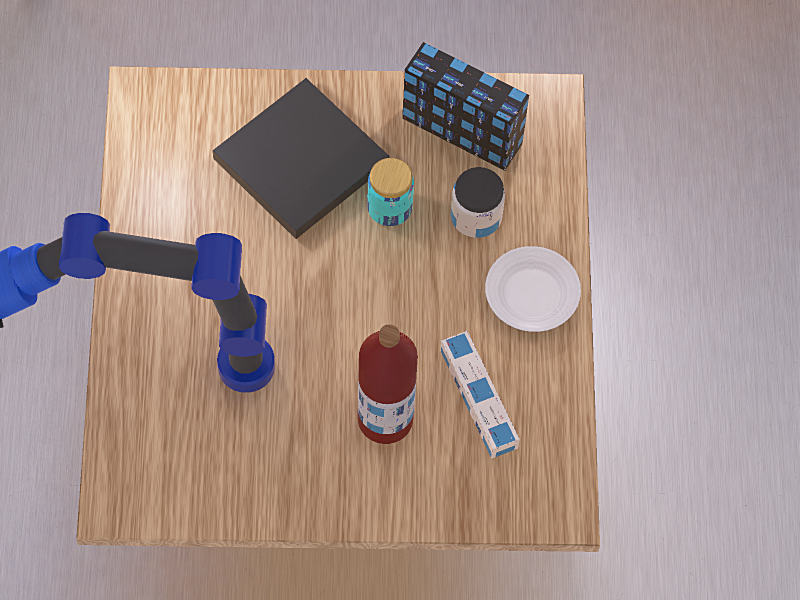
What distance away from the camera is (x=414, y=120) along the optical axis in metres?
3.93

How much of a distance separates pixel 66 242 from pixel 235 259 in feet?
0.85

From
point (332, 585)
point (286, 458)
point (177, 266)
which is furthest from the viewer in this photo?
point (332, 585)

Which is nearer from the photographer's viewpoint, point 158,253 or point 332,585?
point 158,253

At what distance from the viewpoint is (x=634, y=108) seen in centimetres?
471.7

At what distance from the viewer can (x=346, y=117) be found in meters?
3.91

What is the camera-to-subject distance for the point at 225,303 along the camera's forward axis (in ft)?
11.38

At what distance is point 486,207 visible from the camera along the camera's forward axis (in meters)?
3.76

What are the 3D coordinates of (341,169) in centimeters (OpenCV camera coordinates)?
(-9.6, -21.5, 386.4)

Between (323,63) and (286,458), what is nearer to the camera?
(286,458)

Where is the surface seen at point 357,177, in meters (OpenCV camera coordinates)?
(-0.070, -0.202, 3.858)

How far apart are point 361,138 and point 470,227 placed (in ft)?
0.81

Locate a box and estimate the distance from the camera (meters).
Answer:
(479,394), 3.681 meters

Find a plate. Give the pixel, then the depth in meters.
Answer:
[533, 289], 3.804 meters

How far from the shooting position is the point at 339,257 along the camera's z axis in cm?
382.6

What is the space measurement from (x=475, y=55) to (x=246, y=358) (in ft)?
4.35

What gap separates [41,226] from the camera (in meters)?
4.57

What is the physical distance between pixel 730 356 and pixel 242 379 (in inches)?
46.55

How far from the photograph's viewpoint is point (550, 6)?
15.815ft
